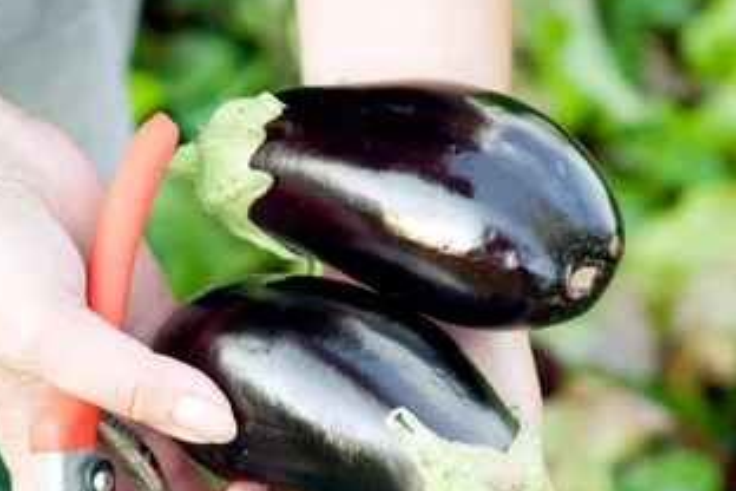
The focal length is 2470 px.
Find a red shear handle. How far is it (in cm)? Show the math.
Location: (112, 272)
Endpoints: (55, 452), (159, 114)
Span in the image = sqrt((159 - 55)^2 + (452 - 114)^2) = 354 px
Real span ≈ 10.9 cm
Distance = focal length * real span / span in the image = 2470 * 10.9 / 354 = 76.1 cm
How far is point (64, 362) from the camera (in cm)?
72.4
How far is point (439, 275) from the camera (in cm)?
75.5
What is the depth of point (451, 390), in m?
0.74
